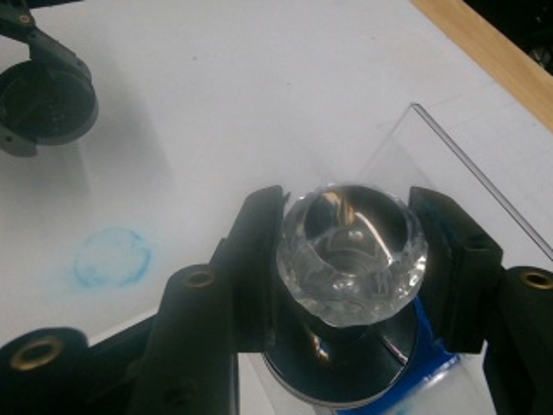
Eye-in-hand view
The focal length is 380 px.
For the round blue imprint at (x=113, y=255), is its width over 2 centimeters? Return a boolean.
Answer: True
